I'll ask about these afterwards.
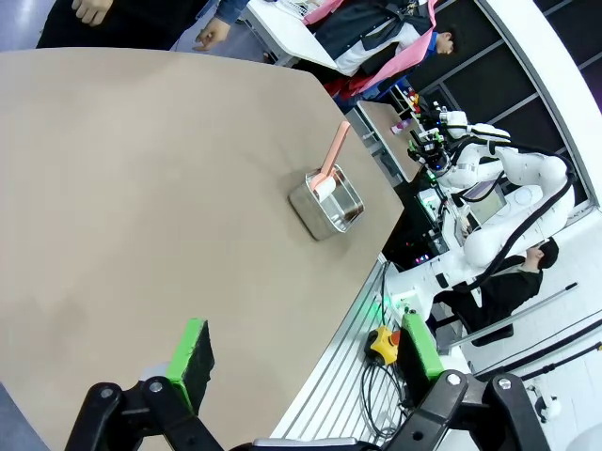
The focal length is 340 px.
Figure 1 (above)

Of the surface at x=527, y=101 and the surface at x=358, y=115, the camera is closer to the surface at x=358, y=115.
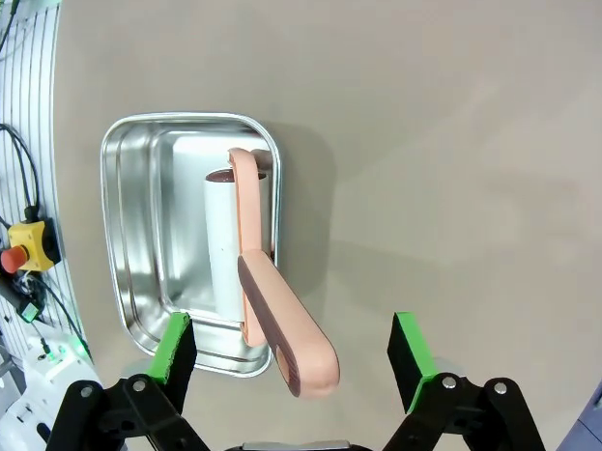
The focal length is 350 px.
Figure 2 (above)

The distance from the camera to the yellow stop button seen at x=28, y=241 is 43.9 cm.
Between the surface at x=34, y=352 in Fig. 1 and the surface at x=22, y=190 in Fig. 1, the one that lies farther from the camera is the surface at x=22, y=190 in Fig. 1.
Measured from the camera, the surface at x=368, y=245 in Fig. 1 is 79.2 cm away.
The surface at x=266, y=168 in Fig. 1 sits 62.2 cm from the camera.
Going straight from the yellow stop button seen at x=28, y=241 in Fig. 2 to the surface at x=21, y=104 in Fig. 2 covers 23.6 cm.
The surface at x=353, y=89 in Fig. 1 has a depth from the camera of 208.7 cm.
